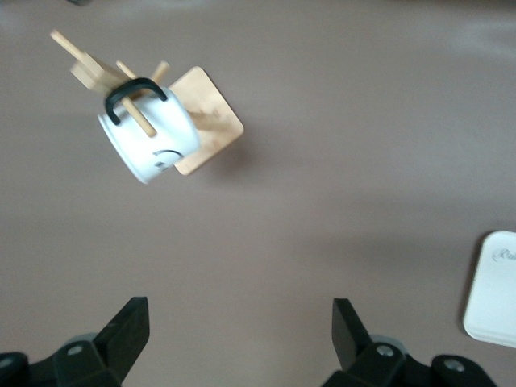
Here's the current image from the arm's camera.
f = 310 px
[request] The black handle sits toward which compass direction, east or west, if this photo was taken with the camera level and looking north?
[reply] west
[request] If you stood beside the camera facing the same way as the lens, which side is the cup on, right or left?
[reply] left
